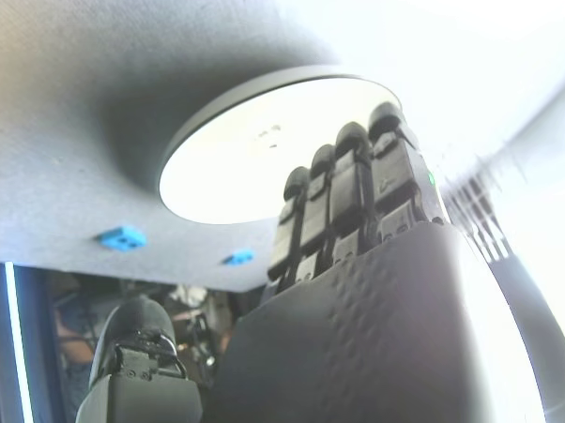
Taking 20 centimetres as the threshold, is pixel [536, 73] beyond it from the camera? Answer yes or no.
Yes
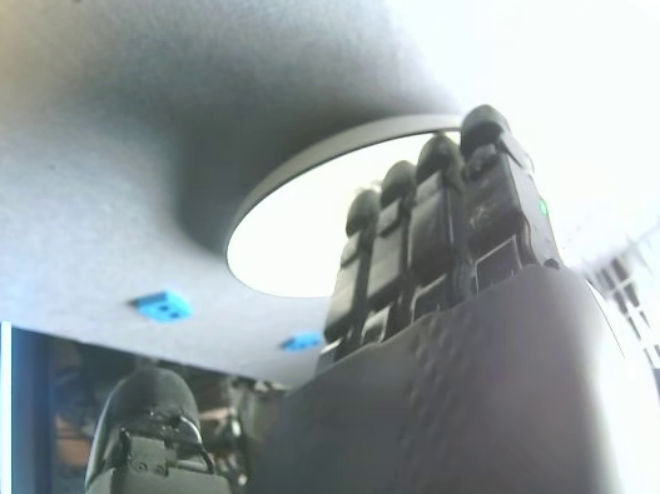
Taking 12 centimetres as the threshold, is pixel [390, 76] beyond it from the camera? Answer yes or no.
Yes
